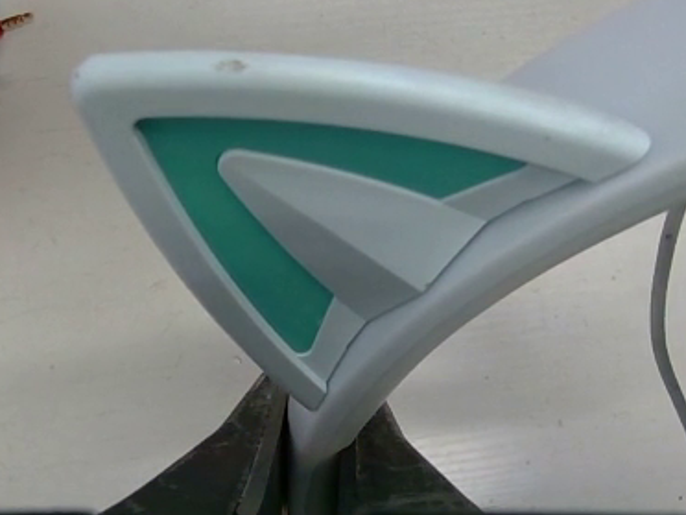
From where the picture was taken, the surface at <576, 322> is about 33 cm away.
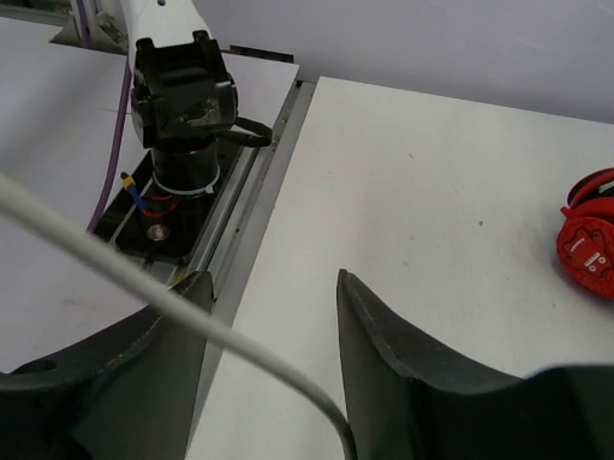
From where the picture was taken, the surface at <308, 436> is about 32 cm away.
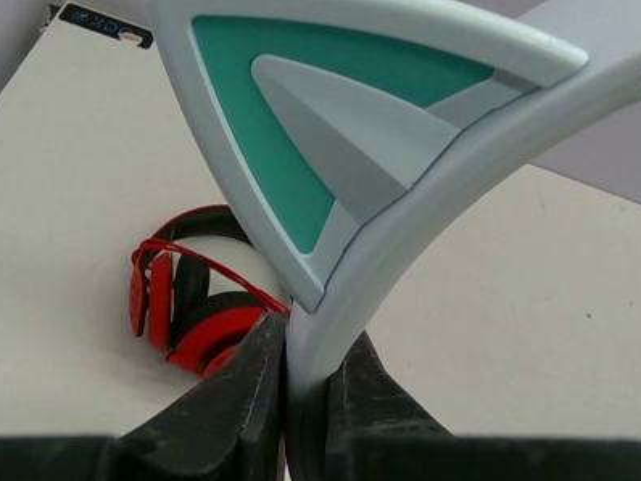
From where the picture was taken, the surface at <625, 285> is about 79 cm away.
